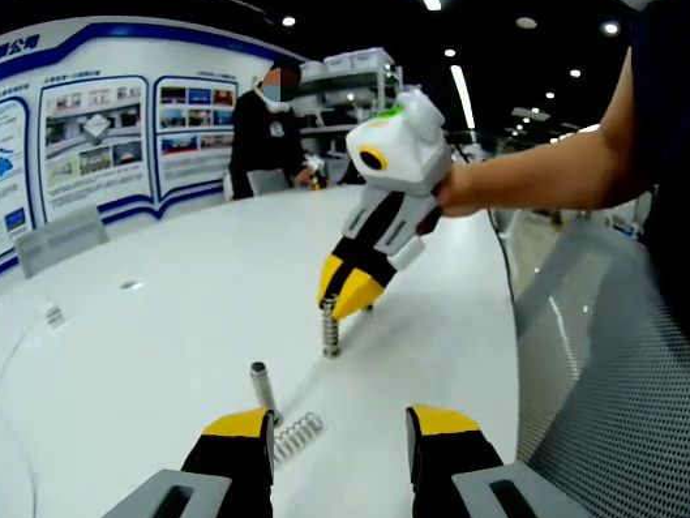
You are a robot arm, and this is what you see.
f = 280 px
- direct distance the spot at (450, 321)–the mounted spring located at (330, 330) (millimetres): 157
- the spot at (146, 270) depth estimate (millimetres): 466
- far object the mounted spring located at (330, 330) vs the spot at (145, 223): spot at (145, 223)
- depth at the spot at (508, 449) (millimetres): 144
